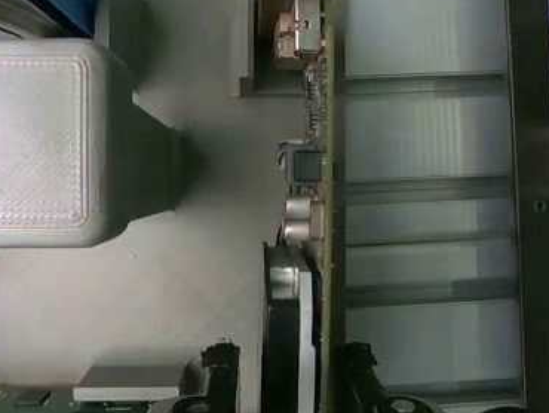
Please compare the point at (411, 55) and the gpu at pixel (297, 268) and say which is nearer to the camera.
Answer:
Closer: the gpu at pixel (297, 268)
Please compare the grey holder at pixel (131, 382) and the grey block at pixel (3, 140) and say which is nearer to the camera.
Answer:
Closer: the grey block
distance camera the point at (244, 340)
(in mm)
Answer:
Roughly 223 millimetres from the viewpoint.
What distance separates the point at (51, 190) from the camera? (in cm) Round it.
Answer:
Estimated at 8 centimetres.
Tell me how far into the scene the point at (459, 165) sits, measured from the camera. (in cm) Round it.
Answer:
Its depth is about 23 centimetres.
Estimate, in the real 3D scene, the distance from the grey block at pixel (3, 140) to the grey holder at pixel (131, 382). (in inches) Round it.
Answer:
Around 6 inches, point to point.
